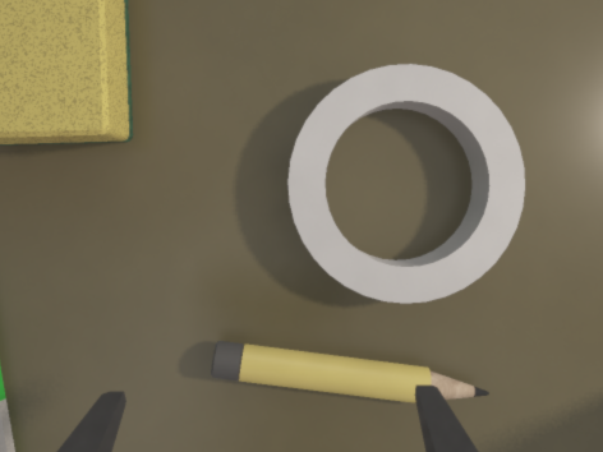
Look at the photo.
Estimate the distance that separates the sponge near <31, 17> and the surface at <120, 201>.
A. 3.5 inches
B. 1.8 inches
A
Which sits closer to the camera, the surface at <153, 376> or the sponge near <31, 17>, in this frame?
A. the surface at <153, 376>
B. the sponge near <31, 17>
B
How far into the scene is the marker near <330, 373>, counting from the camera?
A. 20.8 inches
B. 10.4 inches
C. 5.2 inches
B
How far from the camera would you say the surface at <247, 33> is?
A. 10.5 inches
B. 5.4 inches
A
